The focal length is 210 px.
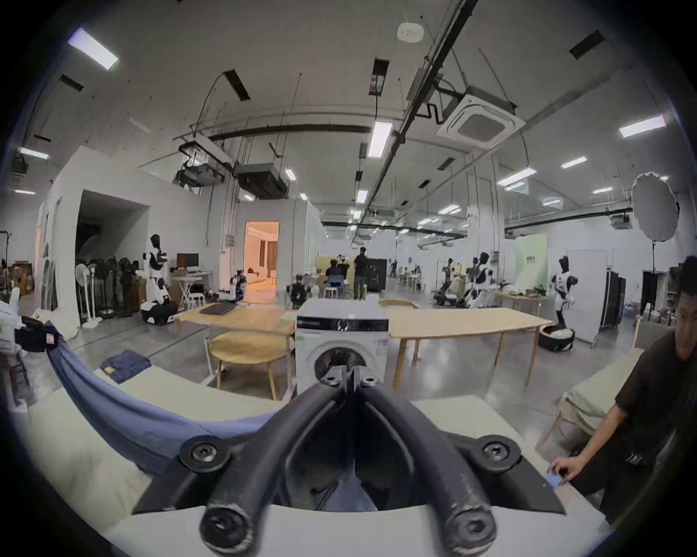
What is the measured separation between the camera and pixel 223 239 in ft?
17.24

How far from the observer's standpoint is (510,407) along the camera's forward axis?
125.4 centimetres

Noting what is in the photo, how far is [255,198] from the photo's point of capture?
5892 millimetres

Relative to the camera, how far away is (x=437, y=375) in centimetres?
203.2

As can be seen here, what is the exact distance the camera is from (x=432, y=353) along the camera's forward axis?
2.67 meters

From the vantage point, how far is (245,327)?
4.038 ft

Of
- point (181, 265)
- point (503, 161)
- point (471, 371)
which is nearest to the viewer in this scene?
point (471, 371)

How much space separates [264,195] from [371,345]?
18.941 feet

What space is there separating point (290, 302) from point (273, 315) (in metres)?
1.12

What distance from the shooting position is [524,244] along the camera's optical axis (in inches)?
144.52

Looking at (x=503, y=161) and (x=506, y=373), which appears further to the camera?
(x=503, y=161)

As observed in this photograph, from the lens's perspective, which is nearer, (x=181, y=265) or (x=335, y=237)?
(x=181, y=265)

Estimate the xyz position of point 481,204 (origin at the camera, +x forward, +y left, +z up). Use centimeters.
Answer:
(530.5, -412.0, 231.5)

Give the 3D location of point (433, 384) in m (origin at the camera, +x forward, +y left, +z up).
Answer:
(1.867, -0.890, -1.104)

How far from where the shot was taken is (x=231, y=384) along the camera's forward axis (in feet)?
5.01

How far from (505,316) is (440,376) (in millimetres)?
965

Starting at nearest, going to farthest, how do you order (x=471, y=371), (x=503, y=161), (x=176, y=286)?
1. (x=471, y=371)
2. (x=176, y=286)
3. (x=503, y=161)

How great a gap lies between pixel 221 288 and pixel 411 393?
5.62m

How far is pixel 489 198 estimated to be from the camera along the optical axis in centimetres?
522.7

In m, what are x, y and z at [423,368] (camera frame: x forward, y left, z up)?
(2.208, -0.886, -1.073)

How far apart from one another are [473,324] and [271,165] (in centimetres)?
519.5

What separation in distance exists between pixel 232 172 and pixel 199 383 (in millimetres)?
5398
